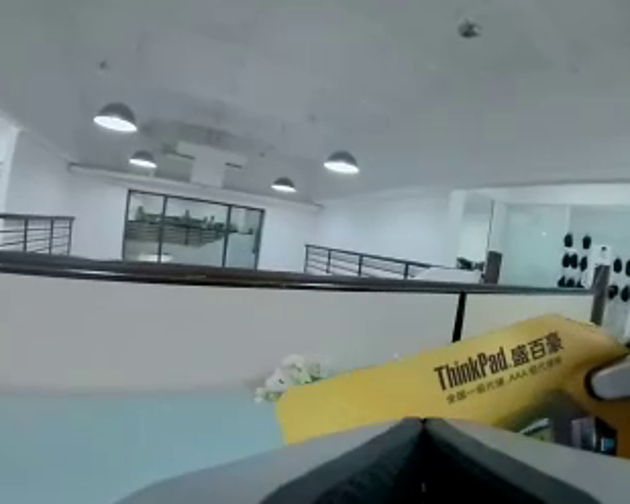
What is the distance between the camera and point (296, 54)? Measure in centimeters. 378.1 cm.
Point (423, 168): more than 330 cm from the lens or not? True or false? True.
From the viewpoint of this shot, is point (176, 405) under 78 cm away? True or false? True.
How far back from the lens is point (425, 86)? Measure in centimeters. 385.8 cm.
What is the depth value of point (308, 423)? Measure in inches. 6.6 in.
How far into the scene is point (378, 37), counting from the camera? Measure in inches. 124.7 in.
